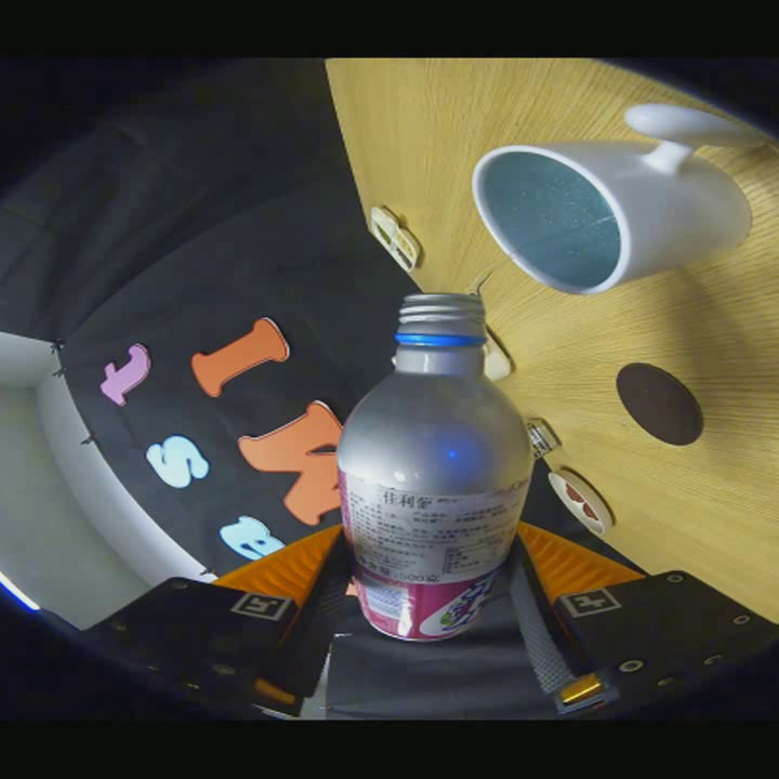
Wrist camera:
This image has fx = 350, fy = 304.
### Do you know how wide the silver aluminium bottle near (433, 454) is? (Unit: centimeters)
It measures about 6.0 centimeters.

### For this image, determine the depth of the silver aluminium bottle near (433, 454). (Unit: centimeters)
9.3 centimeters from the camera.

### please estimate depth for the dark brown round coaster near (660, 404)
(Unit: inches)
About 11.1 inches from the camera.

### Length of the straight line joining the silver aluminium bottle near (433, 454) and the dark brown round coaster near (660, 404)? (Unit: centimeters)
Estimated: 29.8 centimeters.

